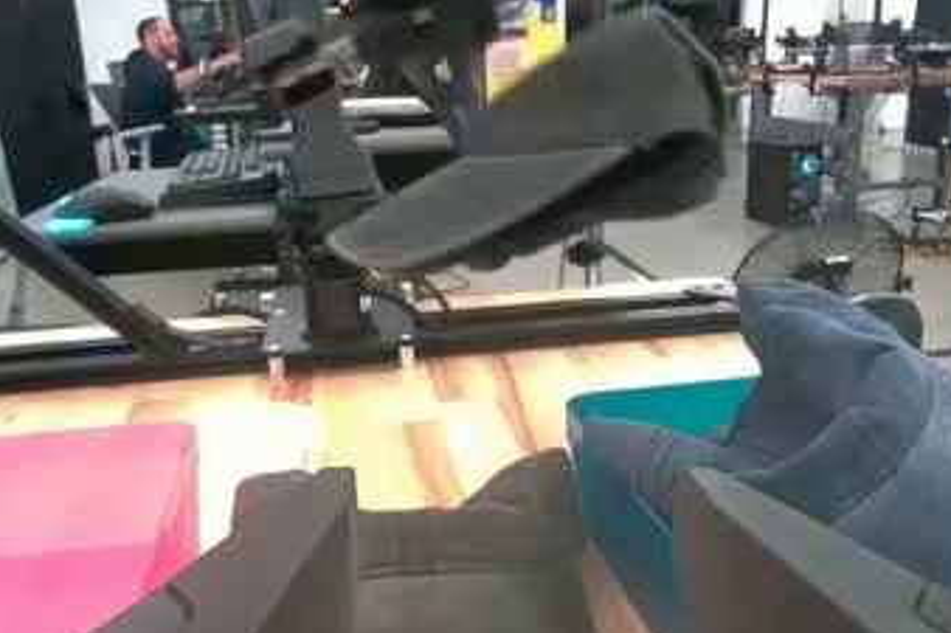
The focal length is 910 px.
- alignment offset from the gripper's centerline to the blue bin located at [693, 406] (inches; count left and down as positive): [-4.9, 5.7]
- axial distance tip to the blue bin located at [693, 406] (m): 0.353
